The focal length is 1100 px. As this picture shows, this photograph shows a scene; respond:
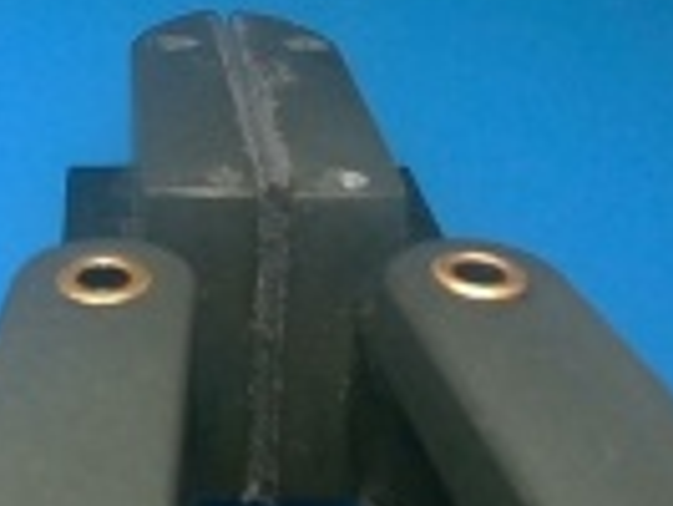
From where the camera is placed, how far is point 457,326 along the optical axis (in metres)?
0.070

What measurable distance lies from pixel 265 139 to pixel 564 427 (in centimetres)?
3.4

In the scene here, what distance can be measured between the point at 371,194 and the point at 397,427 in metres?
0.016

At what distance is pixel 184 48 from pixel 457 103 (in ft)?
0.121

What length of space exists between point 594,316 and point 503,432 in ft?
0.044

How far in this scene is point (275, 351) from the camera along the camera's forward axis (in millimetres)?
81

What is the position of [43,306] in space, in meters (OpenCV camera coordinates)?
(-0.018, 0.003, 0.068)

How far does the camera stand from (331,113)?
0.296ft

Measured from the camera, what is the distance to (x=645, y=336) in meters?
0.114

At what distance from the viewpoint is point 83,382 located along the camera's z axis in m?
0.062

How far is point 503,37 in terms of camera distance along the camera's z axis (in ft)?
0.430

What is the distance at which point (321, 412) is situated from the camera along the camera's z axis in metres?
0.082

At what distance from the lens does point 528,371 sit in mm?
67

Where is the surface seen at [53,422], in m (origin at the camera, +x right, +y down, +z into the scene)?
(-0.015, 0.009, 0.059)

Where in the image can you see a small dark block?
[98, 204]
